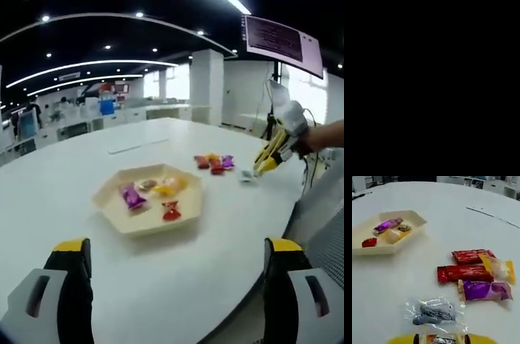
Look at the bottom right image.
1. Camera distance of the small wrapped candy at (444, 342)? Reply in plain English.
Roughly 127 mm.
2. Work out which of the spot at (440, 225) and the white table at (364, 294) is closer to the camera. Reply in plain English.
The closer one is the white table at (364, 294).
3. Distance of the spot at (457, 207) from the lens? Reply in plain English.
I'd estimate 503 mm.
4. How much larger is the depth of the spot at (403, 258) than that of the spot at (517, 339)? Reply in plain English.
That's about 130 mm.
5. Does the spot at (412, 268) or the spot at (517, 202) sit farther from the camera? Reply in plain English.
It's the spot at (517, 202).
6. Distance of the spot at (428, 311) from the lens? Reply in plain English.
156 mm, roughly.
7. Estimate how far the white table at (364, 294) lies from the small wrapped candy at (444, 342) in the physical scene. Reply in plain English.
approx 148 mm
